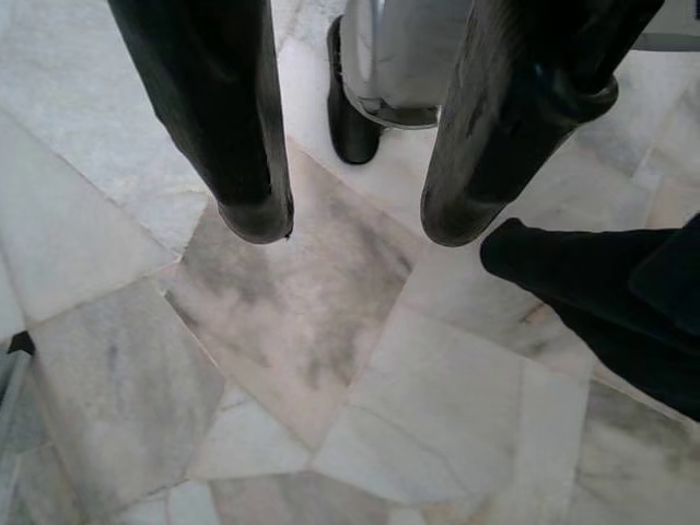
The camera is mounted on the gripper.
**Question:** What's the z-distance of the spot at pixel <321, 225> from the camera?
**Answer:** 24.2 in

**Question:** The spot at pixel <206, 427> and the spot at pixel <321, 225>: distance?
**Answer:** 13.5 in

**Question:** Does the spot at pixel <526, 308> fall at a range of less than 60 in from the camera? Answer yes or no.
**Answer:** yes

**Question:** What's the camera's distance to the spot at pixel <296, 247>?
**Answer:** 24.3 in

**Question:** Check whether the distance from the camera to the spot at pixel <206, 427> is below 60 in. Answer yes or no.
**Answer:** yes

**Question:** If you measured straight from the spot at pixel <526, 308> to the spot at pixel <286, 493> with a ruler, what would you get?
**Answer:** 18.3 in

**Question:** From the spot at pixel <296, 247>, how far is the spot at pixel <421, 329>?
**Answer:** 8.6 in

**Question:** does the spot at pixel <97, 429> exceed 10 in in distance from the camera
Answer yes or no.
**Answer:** yes

